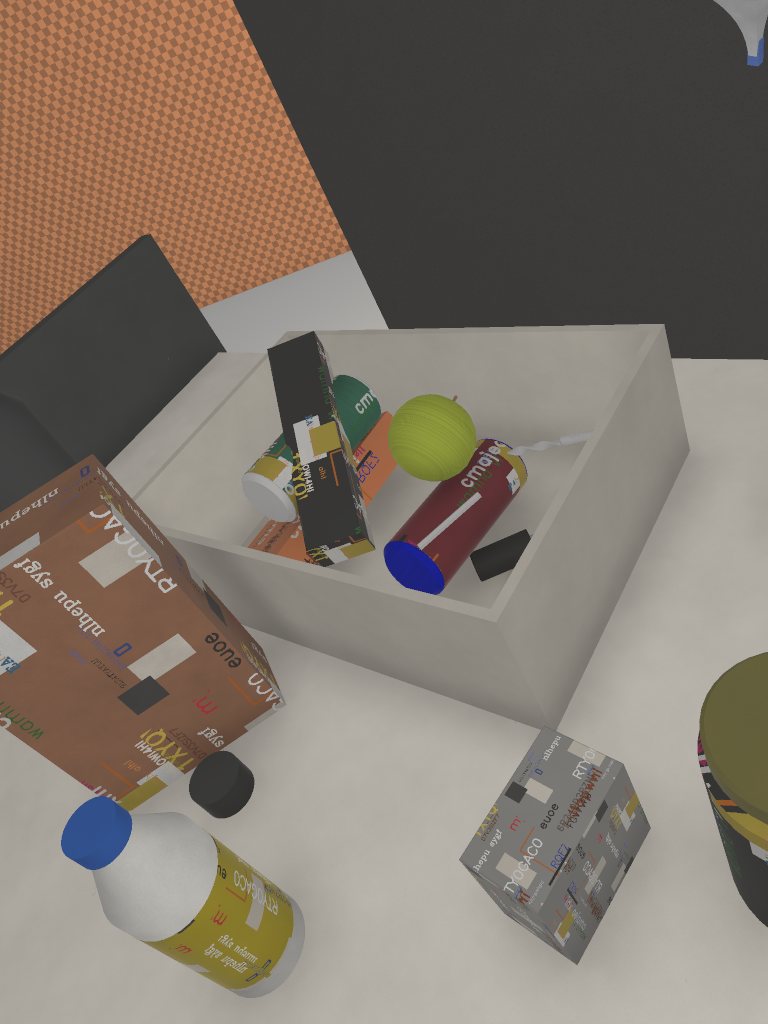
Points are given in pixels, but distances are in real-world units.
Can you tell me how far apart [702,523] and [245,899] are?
387 millimetres

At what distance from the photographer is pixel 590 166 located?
966mm

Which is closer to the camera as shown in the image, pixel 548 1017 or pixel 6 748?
pixel 548 1017

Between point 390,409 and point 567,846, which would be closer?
point 567,846

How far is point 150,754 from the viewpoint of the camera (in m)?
0.559

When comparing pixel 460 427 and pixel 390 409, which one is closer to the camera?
pixel 460 427

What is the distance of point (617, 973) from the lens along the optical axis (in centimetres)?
38.1

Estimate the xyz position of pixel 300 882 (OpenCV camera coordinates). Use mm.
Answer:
(-52, 233, 484)

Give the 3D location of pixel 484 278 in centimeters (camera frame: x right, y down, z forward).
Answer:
(15.6, -36.3, 119.6)

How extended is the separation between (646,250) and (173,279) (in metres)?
0.629

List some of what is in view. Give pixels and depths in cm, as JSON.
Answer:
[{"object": "box", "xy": [117, 643], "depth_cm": 50.0}]

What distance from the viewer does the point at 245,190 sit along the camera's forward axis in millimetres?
3078

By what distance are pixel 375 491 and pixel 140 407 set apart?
49.1 centimetres

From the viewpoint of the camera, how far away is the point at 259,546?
2.166 feet

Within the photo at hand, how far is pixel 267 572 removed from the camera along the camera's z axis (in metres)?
0.540

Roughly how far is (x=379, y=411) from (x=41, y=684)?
0.335 m

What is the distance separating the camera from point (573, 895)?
0.367m

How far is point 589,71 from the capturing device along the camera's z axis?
88.2 cm
